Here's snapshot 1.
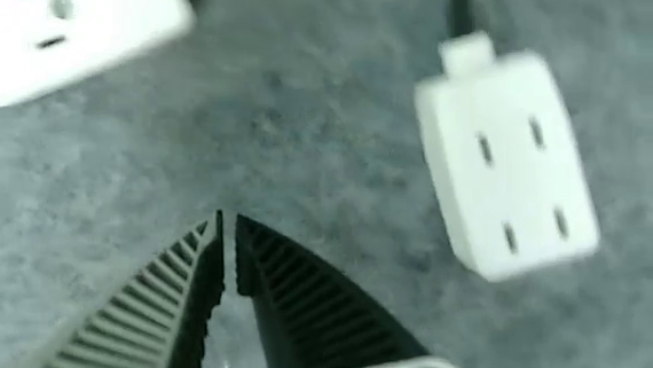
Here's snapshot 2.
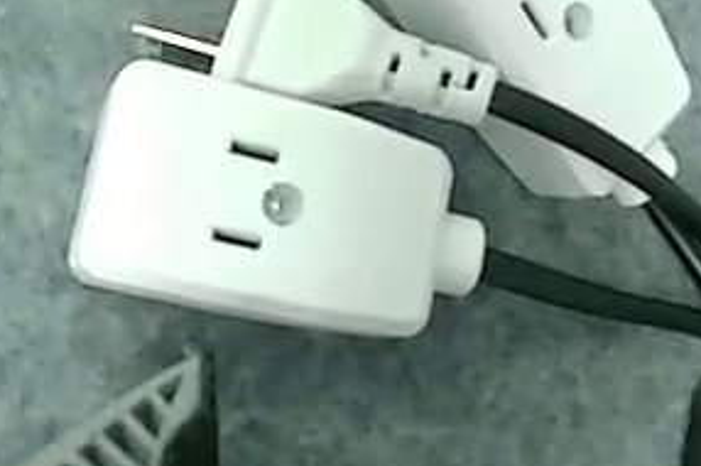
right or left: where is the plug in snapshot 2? Left.
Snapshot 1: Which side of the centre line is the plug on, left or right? Right.
